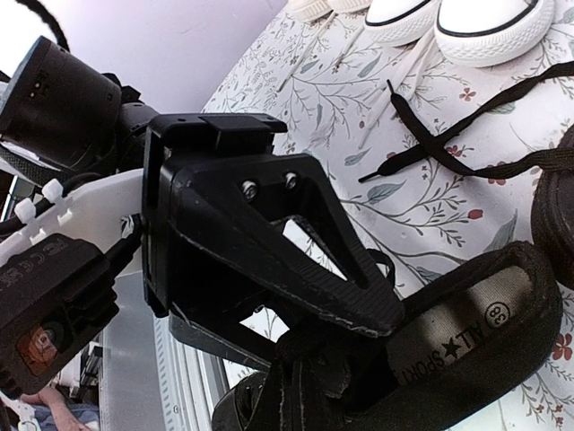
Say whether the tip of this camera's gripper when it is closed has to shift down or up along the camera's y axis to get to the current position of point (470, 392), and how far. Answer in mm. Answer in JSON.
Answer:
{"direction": "down", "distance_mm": 18}

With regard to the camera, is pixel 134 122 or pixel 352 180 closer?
pixel 134 122

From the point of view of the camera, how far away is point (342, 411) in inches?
4.20

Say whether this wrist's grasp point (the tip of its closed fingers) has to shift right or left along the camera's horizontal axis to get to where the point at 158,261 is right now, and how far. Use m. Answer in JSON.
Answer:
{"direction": "left", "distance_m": 0.054}

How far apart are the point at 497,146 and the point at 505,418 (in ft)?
0.511

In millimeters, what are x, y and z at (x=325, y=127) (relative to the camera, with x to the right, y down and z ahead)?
(35, -84, 289)

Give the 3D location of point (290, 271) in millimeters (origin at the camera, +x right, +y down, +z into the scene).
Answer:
(0, 16, 86)

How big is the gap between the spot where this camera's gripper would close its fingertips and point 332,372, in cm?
2.5

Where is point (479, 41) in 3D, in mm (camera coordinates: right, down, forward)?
(119, -107, 144)

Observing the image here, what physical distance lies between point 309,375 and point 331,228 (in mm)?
53

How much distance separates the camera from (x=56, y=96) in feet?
0.352

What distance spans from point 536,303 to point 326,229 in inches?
3.06

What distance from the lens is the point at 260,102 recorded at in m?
0.418

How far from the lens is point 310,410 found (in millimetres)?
63

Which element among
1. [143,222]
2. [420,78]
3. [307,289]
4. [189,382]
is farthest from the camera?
[189,382]

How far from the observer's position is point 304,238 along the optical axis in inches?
10.08

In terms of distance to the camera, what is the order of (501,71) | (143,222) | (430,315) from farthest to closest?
(501,71) > (430,315) > (143,222)

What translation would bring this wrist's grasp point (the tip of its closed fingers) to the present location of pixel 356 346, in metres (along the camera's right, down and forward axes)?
(0.027, 0.004, 0.027)

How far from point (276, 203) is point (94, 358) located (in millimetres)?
849

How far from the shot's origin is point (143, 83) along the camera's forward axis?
23.74 inches

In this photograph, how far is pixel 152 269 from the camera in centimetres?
12.3

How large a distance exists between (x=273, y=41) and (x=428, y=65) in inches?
13.68

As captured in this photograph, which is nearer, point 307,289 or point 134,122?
point 307,289

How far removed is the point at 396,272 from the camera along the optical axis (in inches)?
7.26

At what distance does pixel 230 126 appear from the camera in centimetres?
11.3

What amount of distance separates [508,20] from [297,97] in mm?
255

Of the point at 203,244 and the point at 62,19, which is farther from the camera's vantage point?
the point at 62,19
